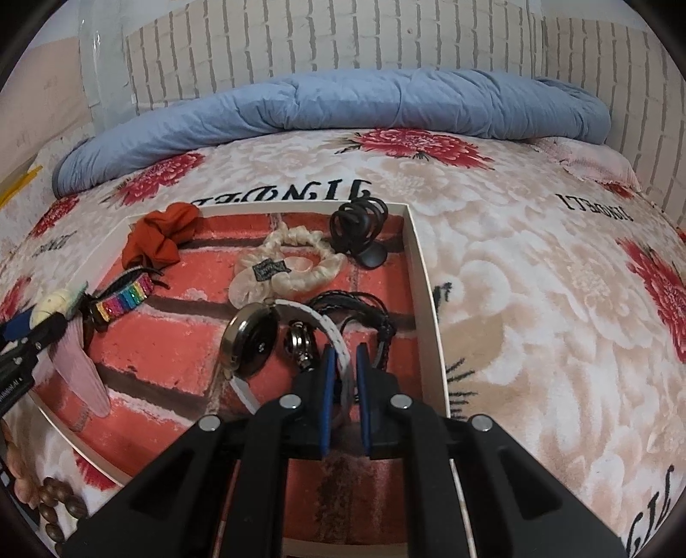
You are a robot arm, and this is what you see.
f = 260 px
Q: farther from camera: the point at (223, 151) or the point at (397, 308)?
A: The point at (223, 151).
Q: Of the two, the watch at (251, 337) and the box at (422, 275), which one is farther back?
A: The box.
Q: The point at (314, 259) farther than the point at (466, 297) by?
A: 2.7cm.
Q: Of the two, the point at (506, 244) and the point at (370, 400), which is closest to the camera?
A: The point at (370, 400).
Q: is the point at (279, 125) further away than 80cm from cam
Write 1 for yes and 0 for no.
A: 0
Q: Now find how far the box at (422, 275) is from the watch at (251, 337).
A: 10.6cm.
